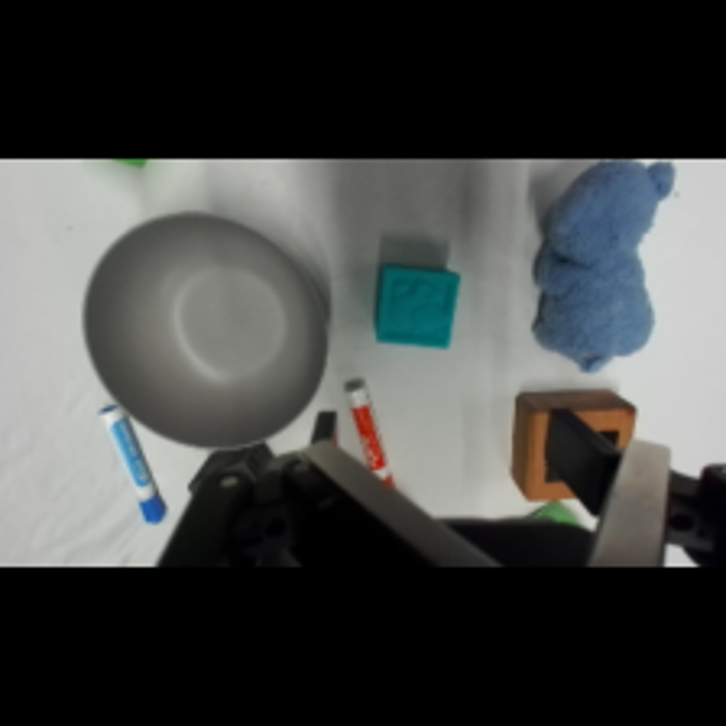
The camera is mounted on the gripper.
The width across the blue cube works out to 5 centimetres.
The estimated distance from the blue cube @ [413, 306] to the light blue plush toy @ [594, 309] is 14 centimetres.
